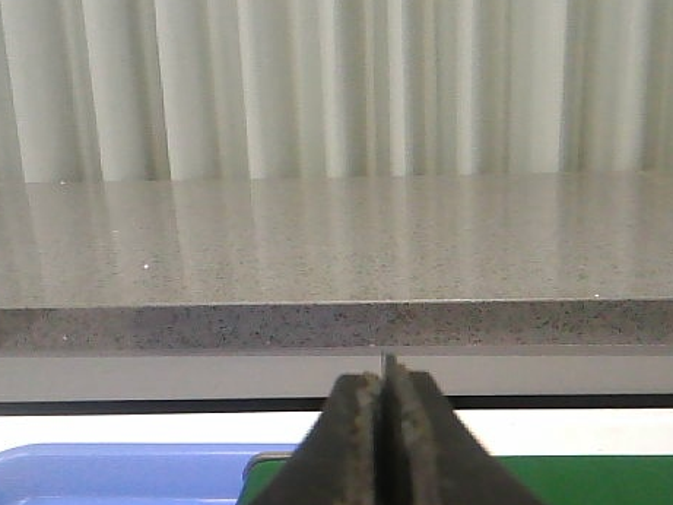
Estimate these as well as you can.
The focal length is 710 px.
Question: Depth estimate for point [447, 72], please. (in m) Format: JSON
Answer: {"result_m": 1.05}

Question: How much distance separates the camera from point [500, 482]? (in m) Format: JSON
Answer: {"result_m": 0.08}

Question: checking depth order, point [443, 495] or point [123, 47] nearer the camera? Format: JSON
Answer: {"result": "point [443, 495]"}

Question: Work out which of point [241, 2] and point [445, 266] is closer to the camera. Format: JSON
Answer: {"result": "point [445, 266]"}

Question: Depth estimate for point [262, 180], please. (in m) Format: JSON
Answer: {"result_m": 1.12}

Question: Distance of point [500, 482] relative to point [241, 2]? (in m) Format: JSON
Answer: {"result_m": 1.05}

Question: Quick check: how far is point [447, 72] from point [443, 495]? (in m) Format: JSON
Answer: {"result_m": 1.02}

